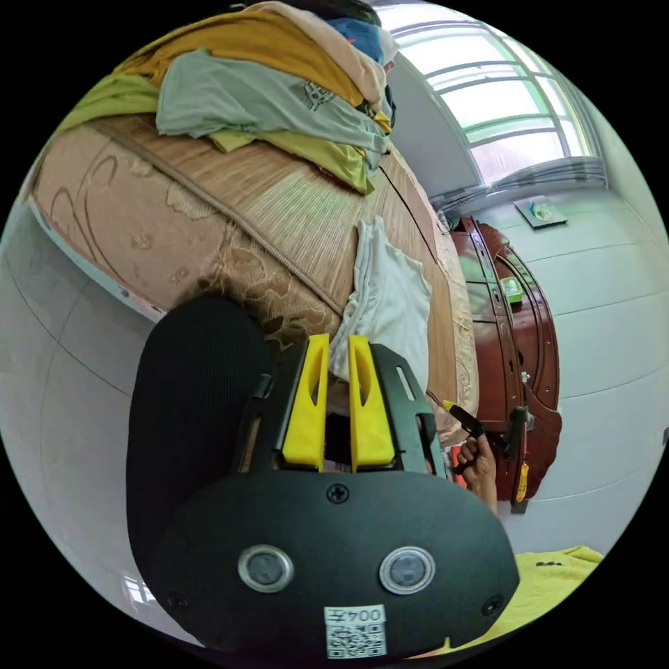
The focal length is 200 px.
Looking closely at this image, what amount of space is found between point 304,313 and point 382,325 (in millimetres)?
187

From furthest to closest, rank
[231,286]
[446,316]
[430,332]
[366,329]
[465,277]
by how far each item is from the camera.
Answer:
[465,277], [446,316], [430,332], [366,329], [231,286]

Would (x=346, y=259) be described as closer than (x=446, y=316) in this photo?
Yes

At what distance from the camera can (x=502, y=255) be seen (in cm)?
172.7

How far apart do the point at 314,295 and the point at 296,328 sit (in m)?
0.066

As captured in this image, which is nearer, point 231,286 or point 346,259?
point 231,286

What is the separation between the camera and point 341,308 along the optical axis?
381 millimetres

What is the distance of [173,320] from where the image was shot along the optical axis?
0.642ft

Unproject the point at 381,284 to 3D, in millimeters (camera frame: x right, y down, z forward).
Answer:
(101, -138, 450)

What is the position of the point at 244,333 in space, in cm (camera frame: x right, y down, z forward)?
(-13.1, -1.3, 25.5)

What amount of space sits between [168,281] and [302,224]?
26.3 cm

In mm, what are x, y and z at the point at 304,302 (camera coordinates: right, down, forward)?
(-59, -68, 326)

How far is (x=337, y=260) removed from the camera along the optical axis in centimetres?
40.1

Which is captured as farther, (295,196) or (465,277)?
(465,277)

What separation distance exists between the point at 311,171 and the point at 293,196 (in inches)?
6.27

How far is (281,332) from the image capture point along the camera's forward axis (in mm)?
347

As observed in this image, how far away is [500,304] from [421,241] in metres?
1.013

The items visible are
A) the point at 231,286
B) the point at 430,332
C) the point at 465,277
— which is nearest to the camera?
the point at 231,286

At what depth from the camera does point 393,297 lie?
1.642ft

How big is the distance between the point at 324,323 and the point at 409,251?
2.227 ft

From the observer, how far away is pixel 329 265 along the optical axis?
37.5 centimetres

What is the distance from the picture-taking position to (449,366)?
0.982 metres

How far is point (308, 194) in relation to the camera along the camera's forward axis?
371 millimetres
